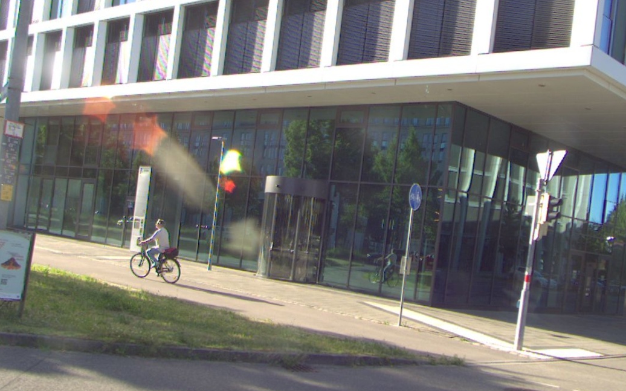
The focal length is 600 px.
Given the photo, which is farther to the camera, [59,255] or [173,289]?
[59,255]

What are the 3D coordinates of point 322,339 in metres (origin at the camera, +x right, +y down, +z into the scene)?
(0.16, 2.44, 10.32)

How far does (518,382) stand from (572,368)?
3151 mm

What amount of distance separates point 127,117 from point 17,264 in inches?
957

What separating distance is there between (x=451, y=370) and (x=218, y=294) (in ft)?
27.1

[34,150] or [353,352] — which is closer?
[353,352]

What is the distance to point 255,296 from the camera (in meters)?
16.1

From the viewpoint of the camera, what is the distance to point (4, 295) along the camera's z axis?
24.8 ft

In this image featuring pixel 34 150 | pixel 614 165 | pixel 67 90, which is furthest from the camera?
pixel 34 150

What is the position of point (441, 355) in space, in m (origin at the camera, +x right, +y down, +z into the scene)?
(2.17, 2.61, 9.90)

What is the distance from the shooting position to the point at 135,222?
26.9 meters

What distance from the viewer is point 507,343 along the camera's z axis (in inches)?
518

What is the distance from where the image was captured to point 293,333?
10.4 meters

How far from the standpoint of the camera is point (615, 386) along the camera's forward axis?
942 centimetres

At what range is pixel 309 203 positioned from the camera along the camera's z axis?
2657cm

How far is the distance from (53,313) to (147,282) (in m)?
8.03

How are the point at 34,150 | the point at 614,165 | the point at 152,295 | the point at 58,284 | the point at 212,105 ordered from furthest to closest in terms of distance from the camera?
1. the point at 34,150
2. the point at 614,165
3. the point at 212,105
4. the point at 152,295
5. the point at 58,284

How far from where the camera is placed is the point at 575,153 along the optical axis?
24.3 metres

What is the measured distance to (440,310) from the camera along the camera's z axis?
18.0m

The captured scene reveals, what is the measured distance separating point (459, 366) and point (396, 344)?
1.89 m

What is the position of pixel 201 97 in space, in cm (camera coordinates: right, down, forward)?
(-434, -363, 2355)

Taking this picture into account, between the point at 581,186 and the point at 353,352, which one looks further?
the point at 581,186

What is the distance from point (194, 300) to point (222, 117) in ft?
47.4
